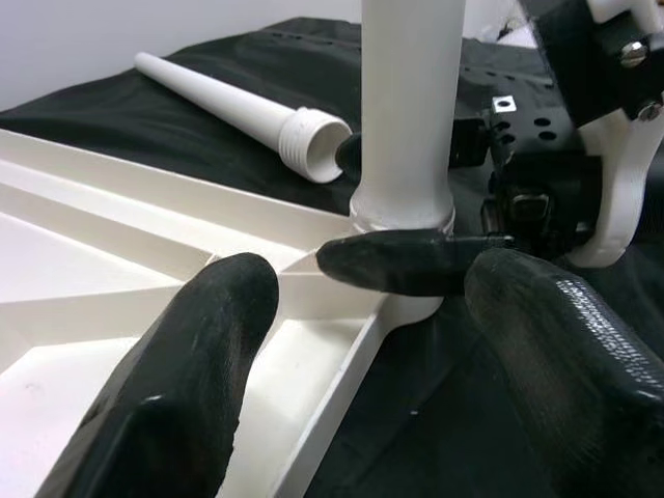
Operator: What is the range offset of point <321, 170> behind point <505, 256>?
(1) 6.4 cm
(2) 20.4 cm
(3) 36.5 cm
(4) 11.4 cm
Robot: 2
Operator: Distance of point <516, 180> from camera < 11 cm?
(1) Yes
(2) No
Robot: 2
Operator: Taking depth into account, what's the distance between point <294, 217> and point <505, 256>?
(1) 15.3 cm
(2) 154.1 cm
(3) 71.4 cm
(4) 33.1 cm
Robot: 1
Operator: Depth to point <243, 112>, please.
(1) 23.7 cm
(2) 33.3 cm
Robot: 2
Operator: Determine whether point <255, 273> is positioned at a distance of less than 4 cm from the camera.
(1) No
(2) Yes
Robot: 1
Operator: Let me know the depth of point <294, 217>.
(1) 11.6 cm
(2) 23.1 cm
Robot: 2
